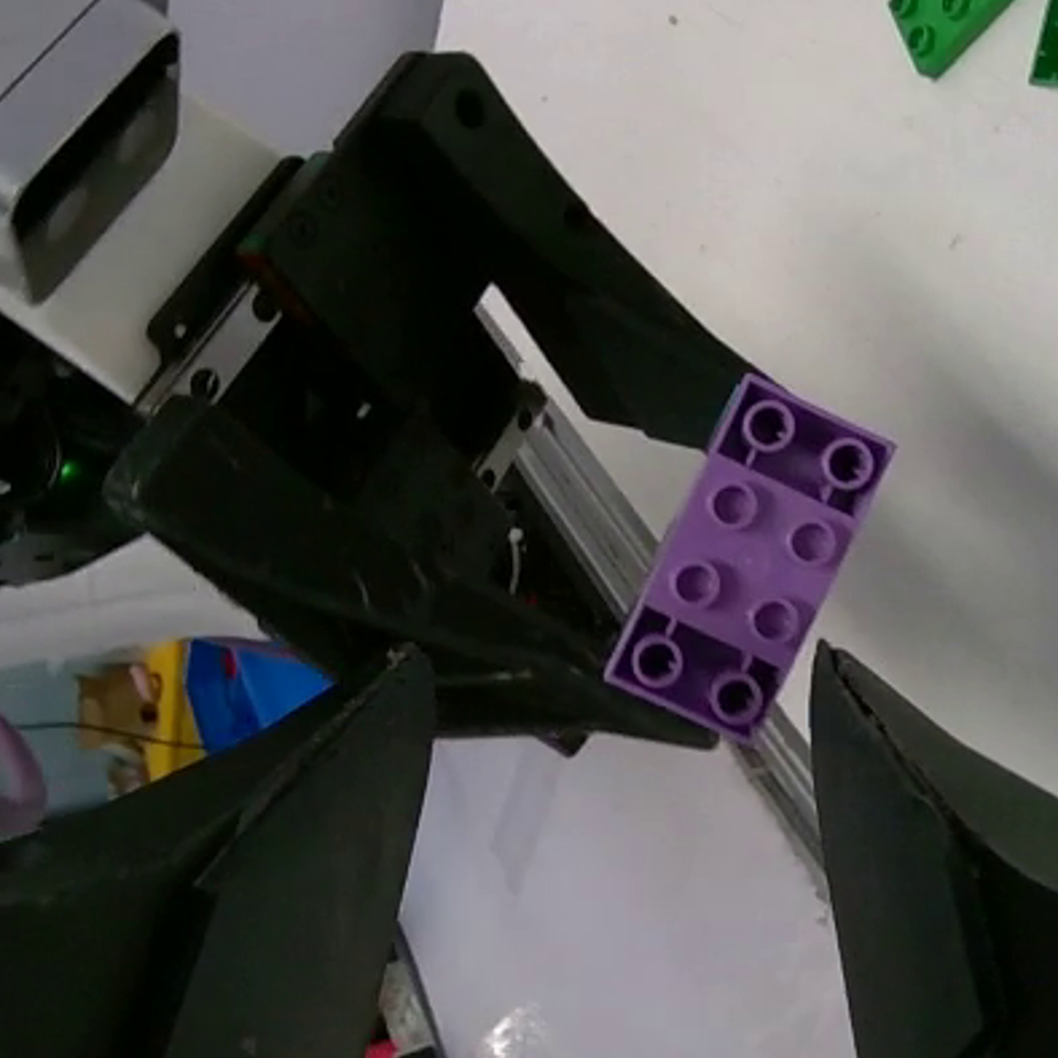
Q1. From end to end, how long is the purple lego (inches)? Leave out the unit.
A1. 2.5

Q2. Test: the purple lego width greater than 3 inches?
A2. No

